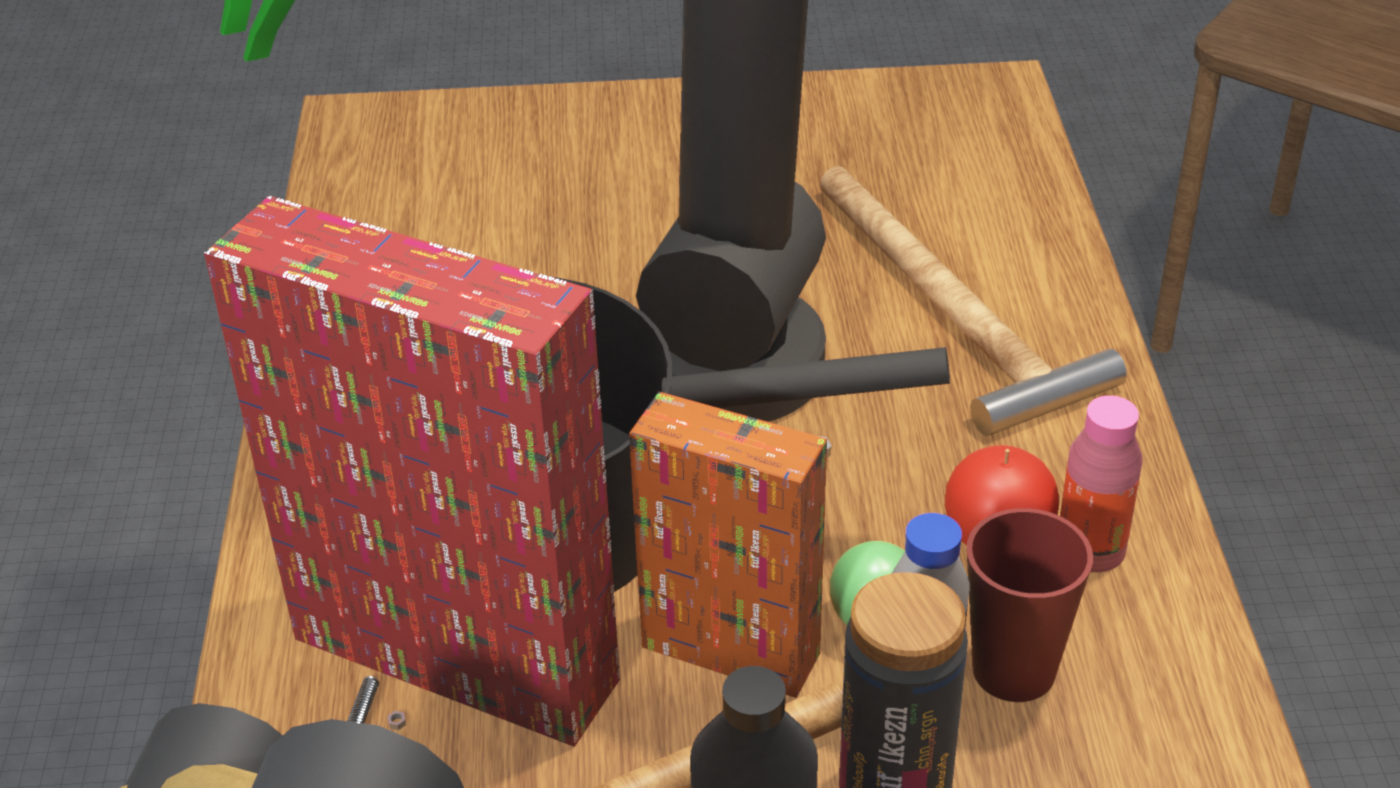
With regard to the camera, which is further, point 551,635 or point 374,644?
point 374,644

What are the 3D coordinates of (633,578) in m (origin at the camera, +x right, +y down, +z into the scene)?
(-0.042, 0.115, 1.188)

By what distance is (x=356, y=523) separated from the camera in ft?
3.445

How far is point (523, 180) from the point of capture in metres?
1.524

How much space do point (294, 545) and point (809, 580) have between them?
0.969 feet

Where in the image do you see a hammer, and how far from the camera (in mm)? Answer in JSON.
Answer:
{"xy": [977, 322], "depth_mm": 1339}

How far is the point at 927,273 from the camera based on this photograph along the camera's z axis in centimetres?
138.3

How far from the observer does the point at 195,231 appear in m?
2.777

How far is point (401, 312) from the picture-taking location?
92.4cm

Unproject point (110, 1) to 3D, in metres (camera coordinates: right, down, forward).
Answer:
(-1.022, -0.681, 3.300)

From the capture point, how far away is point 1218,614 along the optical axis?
115.6 centimetres

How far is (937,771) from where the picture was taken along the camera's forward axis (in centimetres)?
100.6

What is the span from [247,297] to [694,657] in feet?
1.131

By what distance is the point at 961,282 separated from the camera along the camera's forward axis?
1.373 meters

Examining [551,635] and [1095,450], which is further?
[1095,450]

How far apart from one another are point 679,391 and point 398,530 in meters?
0.205

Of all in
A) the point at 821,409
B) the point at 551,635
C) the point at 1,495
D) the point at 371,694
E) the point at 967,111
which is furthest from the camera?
the point at 1,495

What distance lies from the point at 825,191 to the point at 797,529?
1.698 ft
